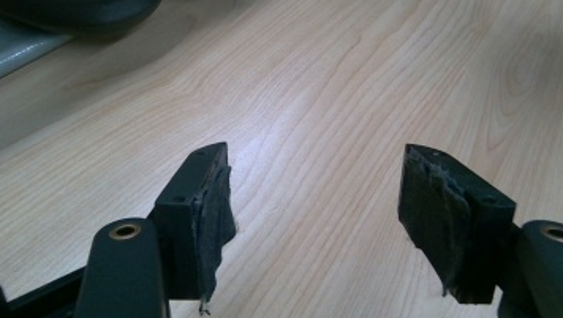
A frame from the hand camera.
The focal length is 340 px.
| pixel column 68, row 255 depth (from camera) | 14.8 centimetres. |
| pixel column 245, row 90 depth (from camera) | 21.9 centimetres. |
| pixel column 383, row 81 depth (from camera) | 25.7 centimetres. |
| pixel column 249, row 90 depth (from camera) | 21.9 centimetres. |
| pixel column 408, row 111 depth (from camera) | 24.8 centimetres. |
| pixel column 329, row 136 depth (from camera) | 21.8 centimetres. |
